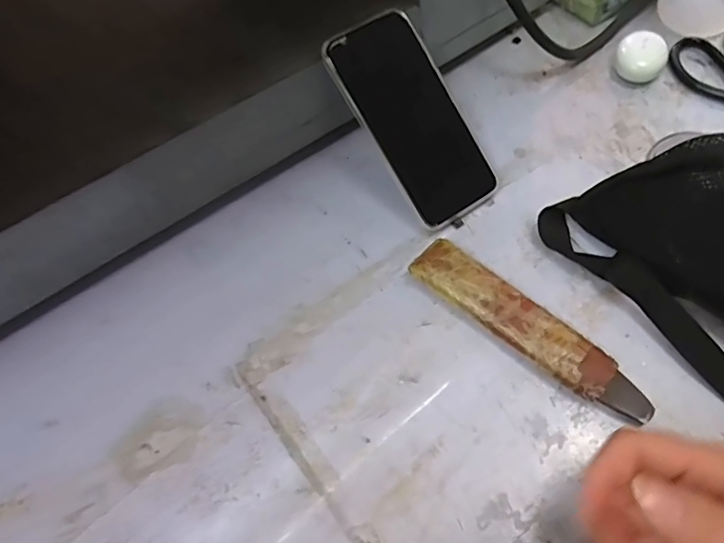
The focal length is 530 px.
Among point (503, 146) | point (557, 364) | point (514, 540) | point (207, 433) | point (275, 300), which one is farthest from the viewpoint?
point (503, 146)

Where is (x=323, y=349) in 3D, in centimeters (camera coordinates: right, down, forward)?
(-2.6, 5.5, 38.9)

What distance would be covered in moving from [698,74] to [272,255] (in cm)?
43.6

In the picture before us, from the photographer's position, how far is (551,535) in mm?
307

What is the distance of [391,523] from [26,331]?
0.317 metres

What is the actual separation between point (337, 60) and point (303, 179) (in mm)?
109

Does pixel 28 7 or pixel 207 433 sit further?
pixel 28 7

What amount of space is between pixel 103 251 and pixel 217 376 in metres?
0.129

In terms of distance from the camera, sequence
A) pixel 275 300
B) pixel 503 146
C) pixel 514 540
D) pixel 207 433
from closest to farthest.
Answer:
pixel 514 540
pixel 207 433
pixel 275 300
pixel 503 146

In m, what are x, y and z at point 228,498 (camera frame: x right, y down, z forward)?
(-0.081, 0.141, 0.351)

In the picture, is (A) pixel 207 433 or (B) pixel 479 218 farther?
(B) pixel 479 218

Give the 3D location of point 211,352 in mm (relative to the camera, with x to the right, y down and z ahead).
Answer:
(-106, 57, 403)

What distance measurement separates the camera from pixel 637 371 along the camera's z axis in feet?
1.138

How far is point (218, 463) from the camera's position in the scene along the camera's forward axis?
36.4 cm

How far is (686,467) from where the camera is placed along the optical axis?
9.41 inches

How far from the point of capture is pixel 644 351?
349mm

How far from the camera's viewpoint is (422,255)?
1.318ft

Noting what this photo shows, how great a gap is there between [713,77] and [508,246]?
28.0cm

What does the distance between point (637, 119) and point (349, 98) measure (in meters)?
0.262

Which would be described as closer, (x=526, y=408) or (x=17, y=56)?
(x=526, y=408)

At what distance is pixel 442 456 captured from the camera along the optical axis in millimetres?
337

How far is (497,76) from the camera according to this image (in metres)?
0.504

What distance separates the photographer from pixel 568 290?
0.381 m
